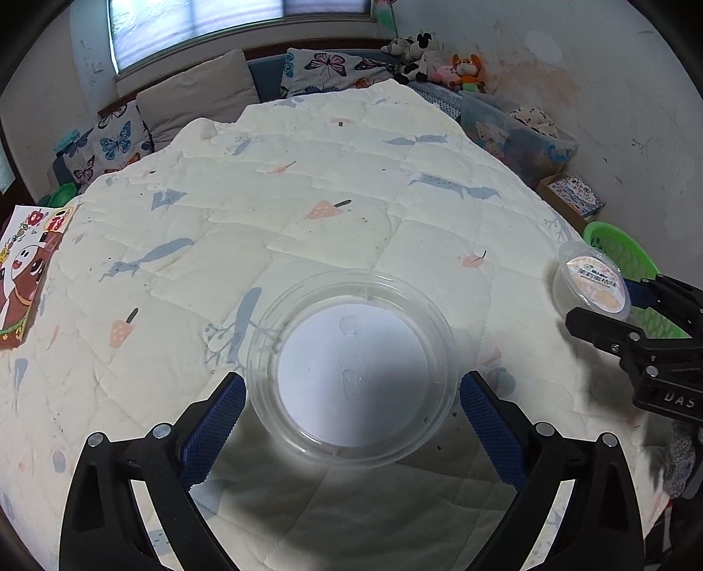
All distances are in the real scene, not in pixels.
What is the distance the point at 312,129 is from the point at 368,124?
74 millimetres

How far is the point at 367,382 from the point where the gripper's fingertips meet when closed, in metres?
0.011

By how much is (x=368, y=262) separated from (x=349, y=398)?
84 millimetres

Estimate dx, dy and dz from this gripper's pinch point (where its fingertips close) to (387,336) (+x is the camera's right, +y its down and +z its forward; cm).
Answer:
(2.0, -1.5, 0.9)

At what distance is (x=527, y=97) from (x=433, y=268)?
3.915ft

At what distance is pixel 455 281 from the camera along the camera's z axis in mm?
161

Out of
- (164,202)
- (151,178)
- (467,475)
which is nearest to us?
(467,475)

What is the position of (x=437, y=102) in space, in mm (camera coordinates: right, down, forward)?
(408, -919, 975)

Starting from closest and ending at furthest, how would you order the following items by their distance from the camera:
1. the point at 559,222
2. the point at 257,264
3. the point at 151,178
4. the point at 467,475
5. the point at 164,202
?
the point at 467,475 < the point at 257,264 < the point at 559,222 < the point at 164,202 < the point at 151,178

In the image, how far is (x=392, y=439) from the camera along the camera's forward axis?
0.110 meters

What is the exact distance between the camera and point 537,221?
0.199 m

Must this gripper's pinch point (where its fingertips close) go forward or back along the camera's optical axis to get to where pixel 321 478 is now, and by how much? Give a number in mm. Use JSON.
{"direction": "back", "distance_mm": 30}

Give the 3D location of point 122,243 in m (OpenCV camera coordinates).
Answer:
(-0.220, -0.054, 0.188)

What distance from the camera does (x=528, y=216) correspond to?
0.204 m

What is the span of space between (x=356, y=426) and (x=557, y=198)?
2.840 feet

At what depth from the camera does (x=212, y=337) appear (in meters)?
0.138

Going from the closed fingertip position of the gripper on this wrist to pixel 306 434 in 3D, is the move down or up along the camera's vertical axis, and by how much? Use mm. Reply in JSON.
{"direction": "down", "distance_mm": 27}

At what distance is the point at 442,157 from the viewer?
0.835 ft

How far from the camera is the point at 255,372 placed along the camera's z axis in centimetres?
12.8

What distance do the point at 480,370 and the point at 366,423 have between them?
0.066 meters

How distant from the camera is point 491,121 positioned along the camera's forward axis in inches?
27.48

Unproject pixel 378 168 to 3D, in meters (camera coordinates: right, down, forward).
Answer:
(0.026, -0.122, 0.234)

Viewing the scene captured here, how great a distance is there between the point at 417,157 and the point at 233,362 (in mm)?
255

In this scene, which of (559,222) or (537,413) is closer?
(537,413)

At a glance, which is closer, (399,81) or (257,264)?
(257,264)

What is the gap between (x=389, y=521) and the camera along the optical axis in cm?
8.8

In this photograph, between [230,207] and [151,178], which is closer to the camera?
[230,207]
